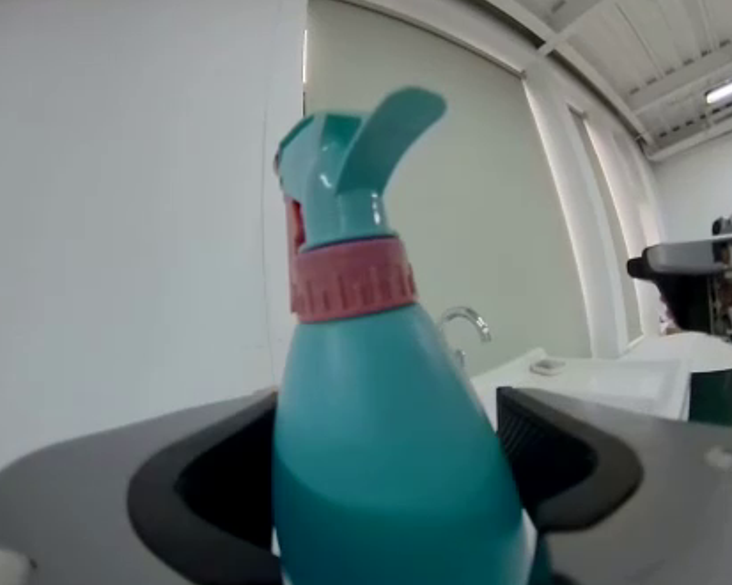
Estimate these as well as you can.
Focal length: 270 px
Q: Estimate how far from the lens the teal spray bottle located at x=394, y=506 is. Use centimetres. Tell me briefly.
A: I'd say 5.4 centimetres.
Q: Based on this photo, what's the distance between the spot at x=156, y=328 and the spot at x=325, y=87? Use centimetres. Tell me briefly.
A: Roughly 91.2 centimetres.
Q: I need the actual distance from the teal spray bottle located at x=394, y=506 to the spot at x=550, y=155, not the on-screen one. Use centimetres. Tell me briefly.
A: My estimate is 192.8 centimetres.
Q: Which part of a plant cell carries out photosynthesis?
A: The chloroplast
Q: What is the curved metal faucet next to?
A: The faucet is next to a white sink or counter by the wall.
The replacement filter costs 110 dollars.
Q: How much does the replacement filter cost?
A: 110 dollars
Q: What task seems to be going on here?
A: A robot gripper seems to be picking up or moving an object.
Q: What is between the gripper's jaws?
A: A teal spray bottle
